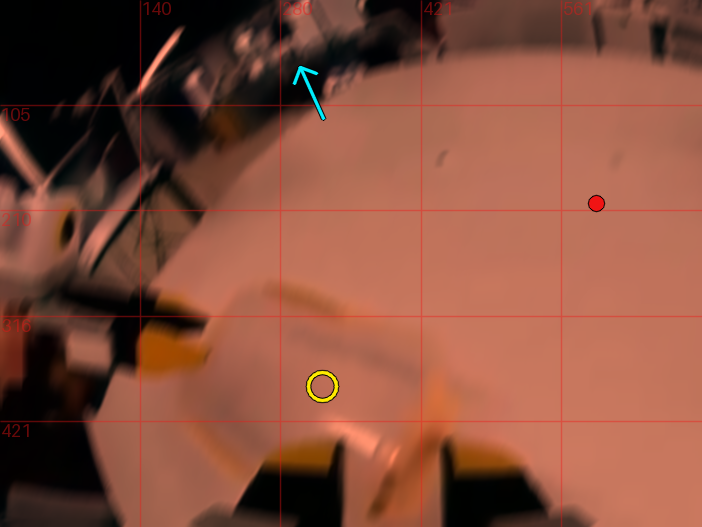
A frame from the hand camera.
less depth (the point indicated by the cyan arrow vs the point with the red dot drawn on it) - The point with the red dot drawn on it
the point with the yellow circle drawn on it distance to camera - 23 centimetres
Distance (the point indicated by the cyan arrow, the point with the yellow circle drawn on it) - 509 centimetres
